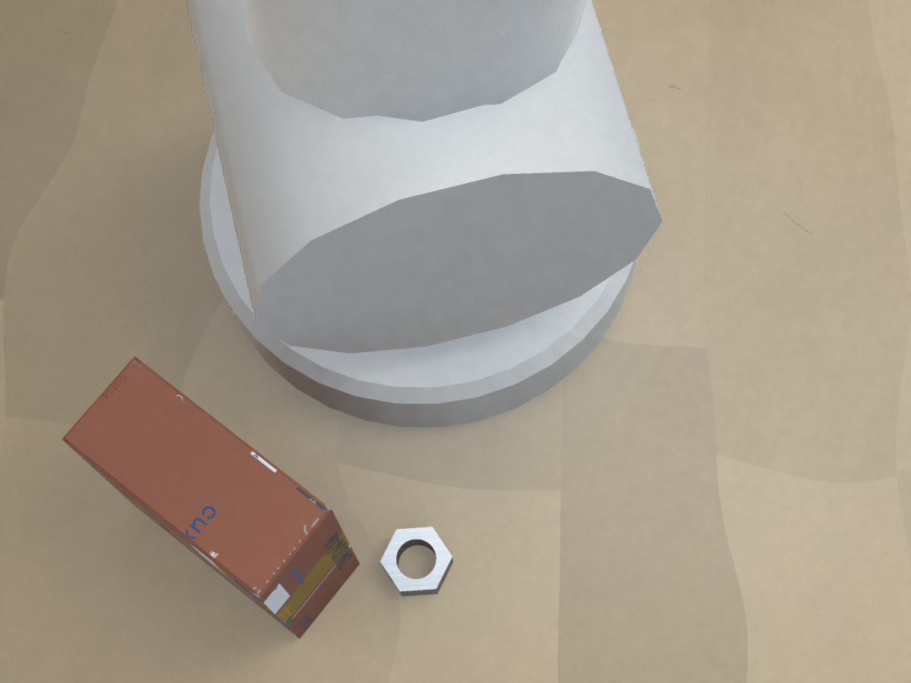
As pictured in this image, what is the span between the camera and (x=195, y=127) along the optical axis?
521 millimetres

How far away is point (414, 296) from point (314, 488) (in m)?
0.11

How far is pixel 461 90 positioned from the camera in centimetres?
33.5

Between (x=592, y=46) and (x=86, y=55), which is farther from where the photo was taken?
(x=86, y=55)

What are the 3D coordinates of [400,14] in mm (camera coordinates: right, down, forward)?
(-11, -66, 303)

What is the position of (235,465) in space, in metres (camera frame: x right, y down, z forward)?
(-0.058, 0.033, 0.397)

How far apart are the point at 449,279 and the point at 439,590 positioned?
0.12 meters

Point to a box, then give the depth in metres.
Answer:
(215, 495), 0.395 metres

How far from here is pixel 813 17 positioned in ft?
1.73

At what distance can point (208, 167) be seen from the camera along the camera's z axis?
1.572ft

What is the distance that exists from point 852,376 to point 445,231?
0.18 meters

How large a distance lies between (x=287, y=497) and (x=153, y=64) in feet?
0.67

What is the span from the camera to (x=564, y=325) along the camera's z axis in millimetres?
457

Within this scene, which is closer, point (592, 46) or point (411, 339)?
point (592, 46)

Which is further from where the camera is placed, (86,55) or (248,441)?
(86,55)

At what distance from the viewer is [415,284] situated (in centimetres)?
38.9

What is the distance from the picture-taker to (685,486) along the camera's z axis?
0.47m

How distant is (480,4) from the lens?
303mm
